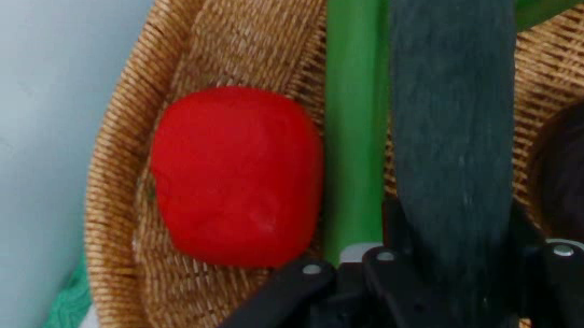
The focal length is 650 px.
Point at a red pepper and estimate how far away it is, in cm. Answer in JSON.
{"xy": [237, 173], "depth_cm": 26.2}
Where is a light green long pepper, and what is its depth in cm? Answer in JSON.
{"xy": [357, 98], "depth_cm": 29.1}
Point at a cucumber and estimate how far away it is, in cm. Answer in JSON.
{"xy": [449, 86], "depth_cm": 15.7}
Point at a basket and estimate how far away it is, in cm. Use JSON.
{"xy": [249, 1], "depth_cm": 31.2}
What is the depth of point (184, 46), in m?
0.304
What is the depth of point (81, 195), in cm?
34.0
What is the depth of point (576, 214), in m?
0.233
